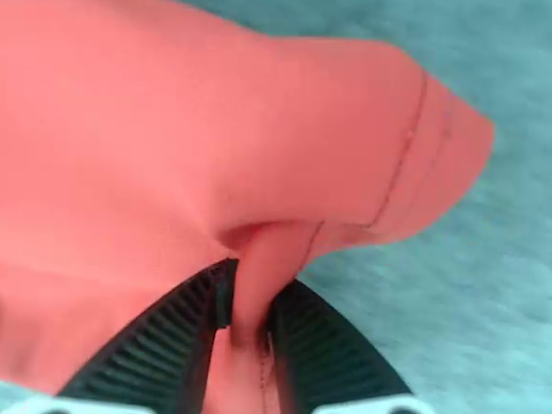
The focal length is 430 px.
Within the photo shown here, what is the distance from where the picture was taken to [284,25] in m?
0.110

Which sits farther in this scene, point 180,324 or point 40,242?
point 40,242

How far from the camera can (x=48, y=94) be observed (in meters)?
0.114

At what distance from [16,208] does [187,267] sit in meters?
0.055

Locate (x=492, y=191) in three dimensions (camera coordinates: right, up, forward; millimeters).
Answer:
(66, 5, 132)

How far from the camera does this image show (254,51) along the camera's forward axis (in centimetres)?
10.5

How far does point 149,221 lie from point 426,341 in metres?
0.112

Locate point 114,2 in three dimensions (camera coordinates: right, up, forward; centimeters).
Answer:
(-3.9, 4.9, 10.4)

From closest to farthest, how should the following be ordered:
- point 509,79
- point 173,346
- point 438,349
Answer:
point 173,346
point 509,79
point 438,349

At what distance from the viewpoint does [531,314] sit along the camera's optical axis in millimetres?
155

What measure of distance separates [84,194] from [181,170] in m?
0.034

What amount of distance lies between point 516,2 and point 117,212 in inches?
4.84

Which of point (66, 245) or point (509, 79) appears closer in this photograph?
point (509, 79)

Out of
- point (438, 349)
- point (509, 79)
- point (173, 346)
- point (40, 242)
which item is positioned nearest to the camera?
point (173, 346)

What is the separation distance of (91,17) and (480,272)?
14.0 cm

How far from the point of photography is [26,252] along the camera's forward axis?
0.141 metres

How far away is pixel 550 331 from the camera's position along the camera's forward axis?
0.159 m

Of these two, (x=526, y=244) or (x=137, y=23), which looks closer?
(x=137, y=23)

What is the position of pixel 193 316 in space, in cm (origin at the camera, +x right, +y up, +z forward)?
(-2.0, -2.7, 10.6)

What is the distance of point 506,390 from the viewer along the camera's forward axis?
0.176m

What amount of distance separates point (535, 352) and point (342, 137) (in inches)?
4.78

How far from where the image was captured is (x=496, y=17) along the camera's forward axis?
108 millimetres

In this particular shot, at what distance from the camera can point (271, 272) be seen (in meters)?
0.124
